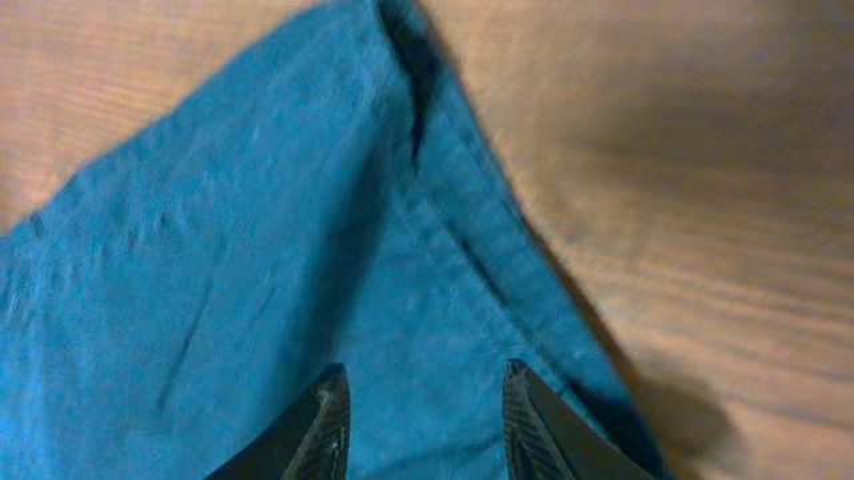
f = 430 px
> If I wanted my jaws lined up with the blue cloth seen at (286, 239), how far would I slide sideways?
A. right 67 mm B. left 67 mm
B.
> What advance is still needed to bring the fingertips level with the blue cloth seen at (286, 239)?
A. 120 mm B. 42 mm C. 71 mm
A.
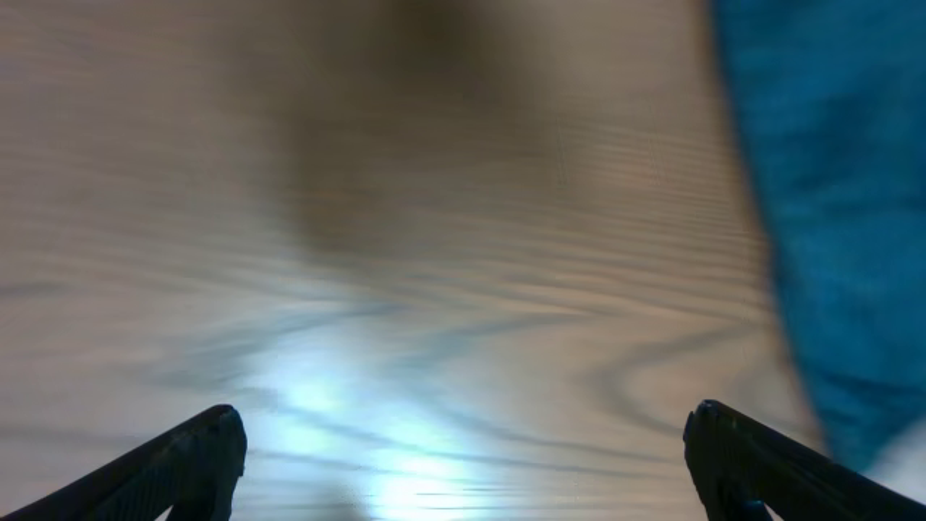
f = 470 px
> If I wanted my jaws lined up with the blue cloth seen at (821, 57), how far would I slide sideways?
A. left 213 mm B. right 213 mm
B.
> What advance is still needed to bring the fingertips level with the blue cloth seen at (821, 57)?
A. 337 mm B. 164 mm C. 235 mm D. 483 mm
C.
